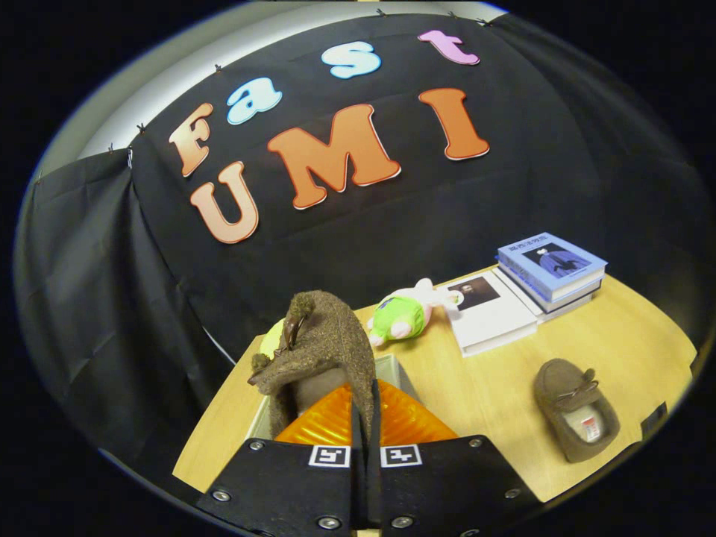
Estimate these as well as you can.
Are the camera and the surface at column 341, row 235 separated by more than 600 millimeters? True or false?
True
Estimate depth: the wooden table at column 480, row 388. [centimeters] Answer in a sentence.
Seen from the camera, the wooden table at column 480, row 388 lies at a depth of 32.7 centimeters.
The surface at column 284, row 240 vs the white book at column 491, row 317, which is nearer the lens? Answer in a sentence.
Of the surface at column 284, row 240 and the white book at column 491, row 317, nearest the camera position is the white book at column 491, row 317.
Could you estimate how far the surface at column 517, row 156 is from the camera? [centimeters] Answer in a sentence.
The camera sees the surface at column 517, row 156 at a depth of 61.8 centimeters.
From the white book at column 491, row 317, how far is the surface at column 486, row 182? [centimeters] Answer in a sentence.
In the real scene, the white book at column 491, row 317 and the surface at column 486, row 182 are separated by 51.8 centimeters, point to point.
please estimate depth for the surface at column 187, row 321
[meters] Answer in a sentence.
Seen from the camera, the surface at column 187, row 321 lies at a depth of 0.867 meters.
